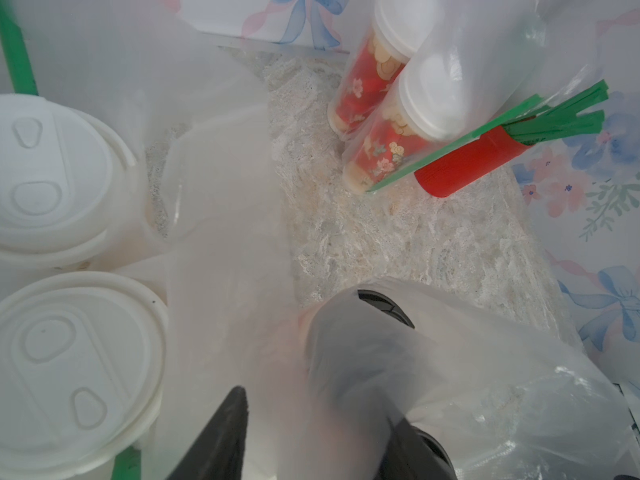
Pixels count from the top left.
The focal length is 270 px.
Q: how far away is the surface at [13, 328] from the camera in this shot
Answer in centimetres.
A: 11.5 centimetres
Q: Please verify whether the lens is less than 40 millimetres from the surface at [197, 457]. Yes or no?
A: no
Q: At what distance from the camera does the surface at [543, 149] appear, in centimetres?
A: 63.4 centimetres
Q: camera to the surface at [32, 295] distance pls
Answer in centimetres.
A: 12.3 centimetres
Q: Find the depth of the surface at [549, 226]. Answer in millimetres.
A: 639 millimetres
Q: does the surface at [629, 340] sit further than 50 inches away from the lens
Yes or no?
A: no
